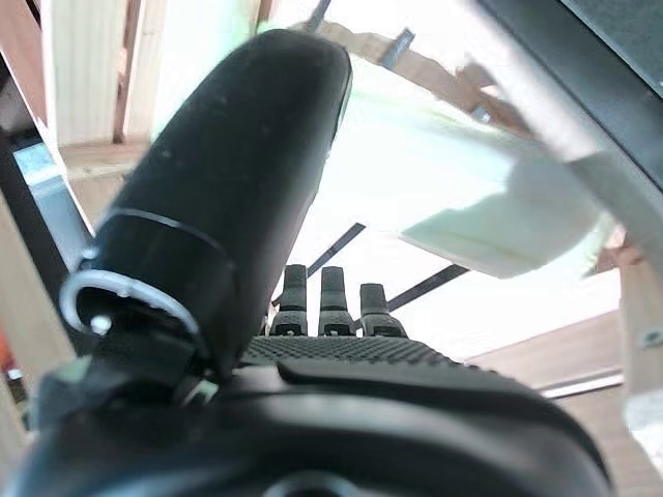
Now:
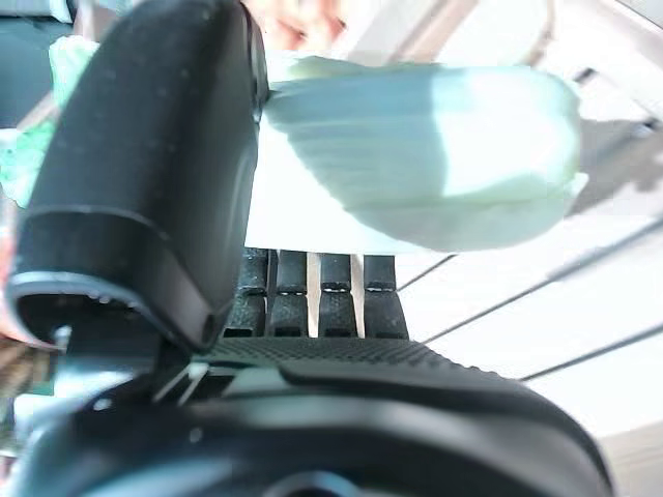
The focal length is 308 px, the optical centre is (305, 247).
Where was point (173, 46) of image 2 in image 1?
moved
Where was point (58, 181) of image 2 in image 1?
moved
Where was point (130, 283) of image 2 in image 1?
on the gripper
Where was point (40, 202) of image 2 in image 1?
moved
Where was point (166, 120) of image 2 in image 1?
moved
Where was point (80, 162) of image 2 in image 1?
moved
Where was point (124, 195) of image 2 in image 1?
moved
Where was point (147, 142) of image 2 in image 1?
moved
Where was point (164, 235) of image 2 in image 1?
on the gripper
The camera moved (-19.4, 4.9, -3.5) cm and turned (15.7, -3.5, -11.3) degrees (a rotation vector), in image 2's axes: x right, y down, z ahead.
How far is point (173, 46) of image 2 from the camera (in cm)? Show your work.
Same point in image 1: it moved, so can't triangulate
Depth by eye ≈ 6.1 cm
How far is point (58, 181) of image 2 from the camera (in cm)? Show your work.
Same point in image 1: it moved, so can't triangulate
Depth by eye ≈ 5.0 cm
